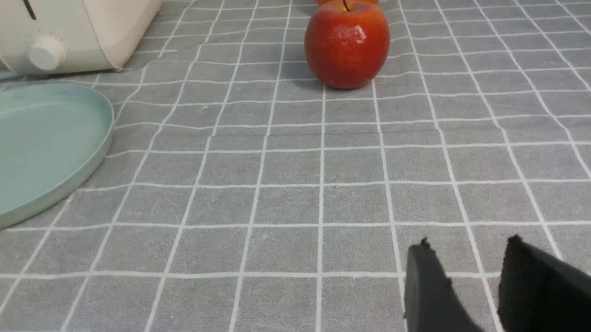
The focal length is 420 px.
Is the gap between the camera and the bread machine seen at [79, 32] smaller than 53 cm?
yep
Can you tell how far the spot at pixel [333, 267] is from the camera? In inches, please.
10.2 in
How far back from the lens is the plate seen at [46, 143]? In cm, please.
37.0 cm
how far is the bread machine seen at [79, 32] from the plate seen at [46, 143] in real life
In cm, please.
12.0 cm
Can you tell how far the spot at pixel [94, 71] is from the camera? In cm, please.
46.8 cm
